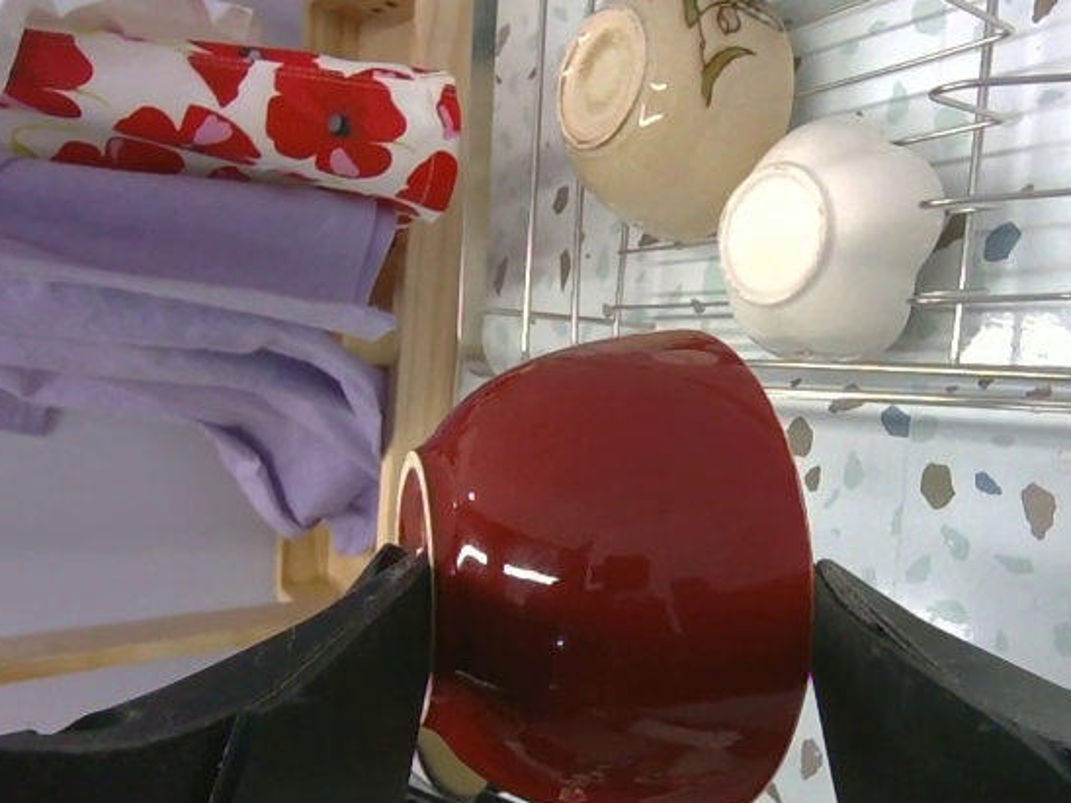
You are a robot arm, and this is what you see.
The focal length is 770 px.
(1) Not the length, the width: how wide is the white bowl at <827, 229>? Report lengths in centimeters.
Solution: about 7.9 centimeters
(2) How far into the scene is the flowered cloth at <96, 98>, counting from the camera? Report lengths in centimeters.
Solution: about 30.4 centimeters
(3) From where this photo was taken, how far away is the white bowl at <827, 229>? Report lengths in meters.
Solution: about 0.277 meters
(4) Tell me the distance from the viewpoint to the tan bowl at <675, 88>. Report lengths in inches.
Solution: about 12.3 inches
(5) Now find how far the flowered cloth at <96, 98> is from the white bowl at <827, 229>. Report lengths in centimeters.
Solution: about 29.3 centimeters
